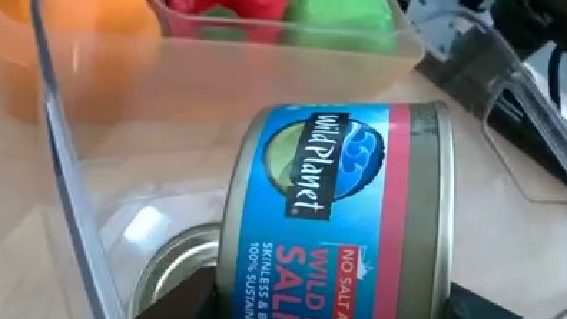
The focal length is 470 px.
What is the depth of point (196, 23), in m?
0.221
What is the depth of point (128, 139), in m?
0.242
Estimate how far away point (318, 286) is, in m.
0.084
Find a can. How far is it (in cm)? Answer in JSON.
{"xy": [334, 258], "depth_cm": 8.4}
